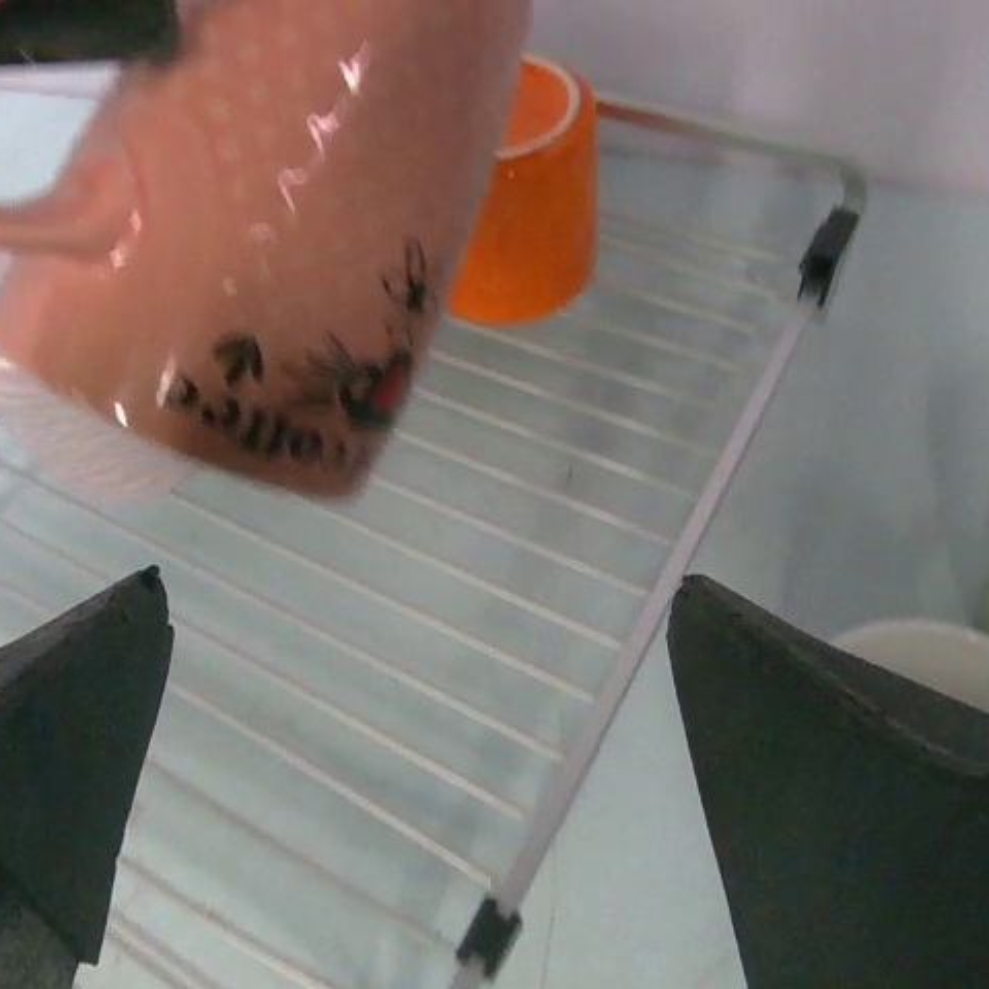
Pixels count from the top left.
Across the image, toward the dish rack near 415,627, which way does the speckled pink mug near 240,242 need to go? Left or right? Right
quick depth q: does the speckled pink mug near 240,242 need to go farther from the cam or closer to the cam to get to the dish rack near 415,627? Farther
Tell me if the speckled pink mug near 240,242 is up or down from the dish rack near 415,627 in this photo. Up
